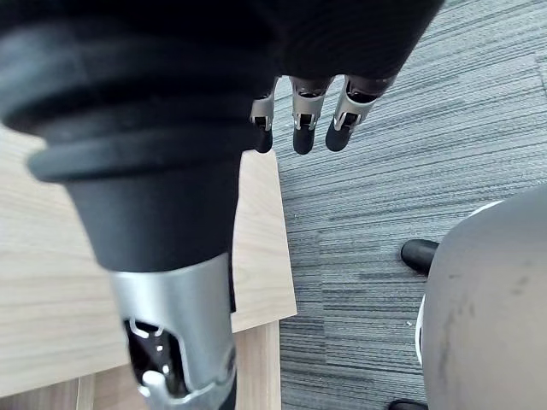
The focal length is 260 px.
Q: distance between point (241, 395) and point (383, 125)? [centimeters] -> About 75.8 cm apart.
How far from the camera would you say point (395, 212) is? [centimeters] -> Looks like 59.6 cm.
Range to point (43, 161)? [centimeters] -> It's 5.4 cm away.
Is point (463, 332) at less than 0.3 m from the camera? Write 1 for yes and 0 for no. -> 1
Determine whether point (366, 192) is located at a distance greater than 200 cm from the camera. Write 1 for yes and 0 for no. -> 0
